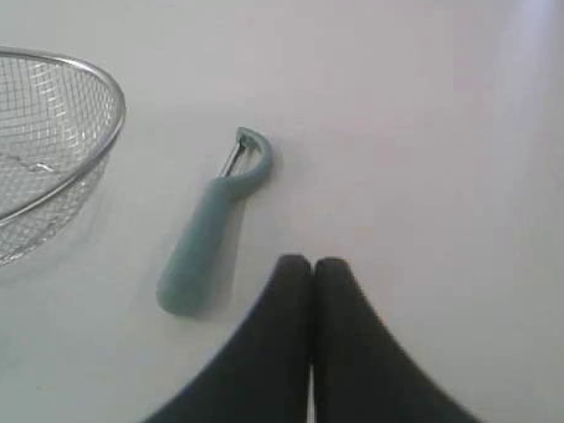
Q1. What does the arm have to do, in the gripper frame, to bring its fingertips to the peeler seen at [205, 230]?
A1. 6.1 centimeters to the left, 9.8 centimeters down, 21.3 centimeters forward

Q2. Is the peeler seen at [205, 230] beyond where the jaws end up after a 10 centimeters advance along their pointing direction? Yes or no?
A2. Yes

